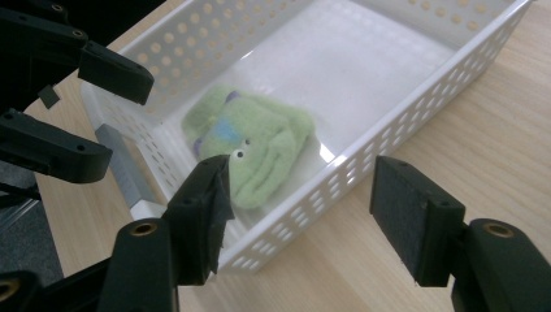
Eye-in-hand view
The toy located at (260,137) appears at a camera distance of 8.1 inches.
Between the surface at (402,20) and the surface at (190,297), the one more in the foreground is the surface at (190,297).
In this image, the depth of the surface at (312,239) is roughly 8.3 inches.
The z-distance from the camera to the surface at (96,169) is 5.2 inches.
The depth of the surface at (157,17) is 15.6 inches.
